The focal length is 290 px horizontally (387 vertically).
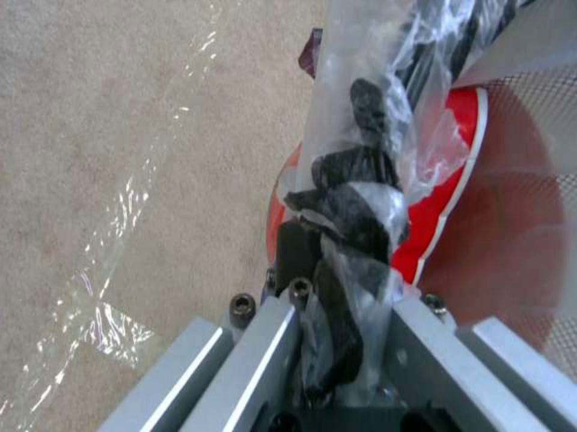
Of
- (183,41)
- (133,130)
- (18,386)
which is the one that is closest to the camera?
(18,386)

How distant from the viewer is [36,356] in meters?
0.367

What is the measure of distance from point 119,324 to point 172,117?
246mm

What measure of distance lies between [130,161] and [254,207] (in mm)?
196

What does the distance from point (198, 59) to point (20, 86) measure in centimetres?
24.8

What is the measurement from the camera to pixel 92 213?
1.351 feet

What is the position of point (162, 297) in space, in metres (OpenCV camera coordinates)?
(-0.183, 0.091, 0.431)

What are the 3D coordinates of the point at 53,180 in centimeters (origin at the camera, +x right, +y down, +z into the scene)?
(-32.2, -3.6, 40.1)

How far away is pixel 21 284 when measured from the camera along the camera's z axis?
0.373 meters

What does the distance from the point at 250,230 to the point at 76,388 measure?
0.931ft

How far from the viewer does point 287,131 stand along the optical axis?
546 mm

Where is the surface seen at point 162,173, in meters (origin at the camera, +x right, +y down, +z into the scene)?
(-0.193, -0.048, 0.454)

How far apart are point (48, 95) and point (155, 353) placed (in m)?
0.314

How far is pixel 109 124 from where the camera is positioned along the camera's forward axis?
17.20 inches

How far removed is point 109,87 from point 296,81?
317 mm

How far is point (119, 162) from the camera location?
434mm

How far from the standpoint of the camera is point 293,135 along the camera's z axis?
1.802ft

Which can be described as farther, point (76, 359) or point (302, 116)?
point (302, 116)

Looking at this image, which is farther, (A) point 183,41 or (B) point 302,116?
(B) point 302,116

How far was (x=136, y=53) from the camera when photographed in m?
0.468

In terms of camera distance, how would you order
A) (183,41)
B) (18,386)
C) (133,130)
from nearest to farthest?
(18,386) → (133,130) → (183,41)

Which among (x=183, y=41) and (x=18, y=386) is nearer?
(x=18, y=386)

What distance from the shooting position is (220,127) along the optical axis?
0.499 metres
